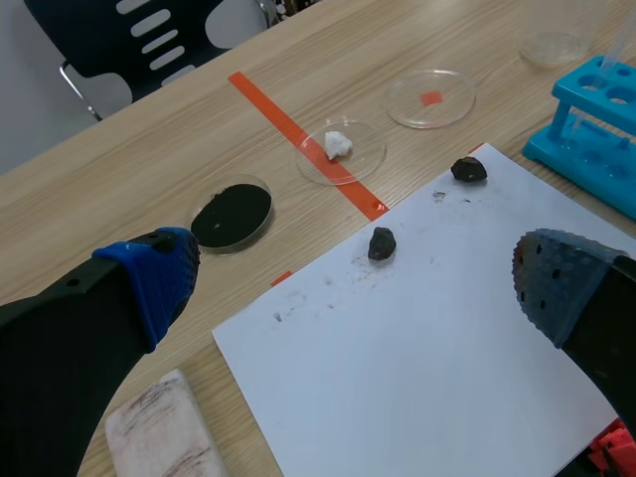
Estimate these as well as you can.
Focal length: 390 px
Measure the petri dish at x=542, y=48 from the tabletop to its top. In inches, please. The petri dish at x=542, y=48 stands 1.2 in high.
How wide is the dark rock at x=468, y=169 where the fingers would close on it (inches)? Width-wise, the dark rock at x=468, y=169 comes in at 0.9 in.
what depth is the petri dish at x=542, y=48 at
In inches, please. The petri dish at x=542, y=48 has a depth from the camera of 15.5 in.
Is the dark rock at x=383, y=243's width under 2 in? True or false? true
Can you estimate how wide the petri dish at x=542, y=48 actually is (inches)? The petri dish at x=542, y=48 is roughly 1.2 in across.
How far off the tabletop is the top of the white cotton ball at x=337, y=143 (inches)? The top of the white cotton ball at x=337, y=143 is 0.6 in above the tabletop.
